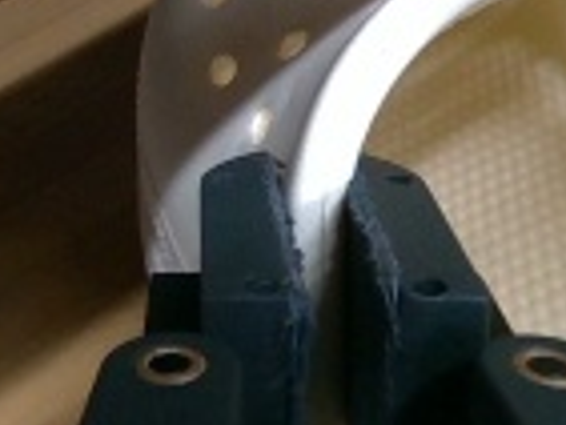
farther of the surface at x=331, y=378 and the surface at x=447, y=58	surface at x=447, y=58
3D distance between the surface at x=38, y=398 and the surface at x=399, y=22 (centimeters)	14.2
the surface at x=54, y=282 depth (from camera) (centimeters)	22.5
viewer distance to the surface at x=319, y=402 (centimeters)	9.3
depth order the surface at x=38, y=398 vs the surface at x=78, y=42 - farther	surface at x=78, y=42
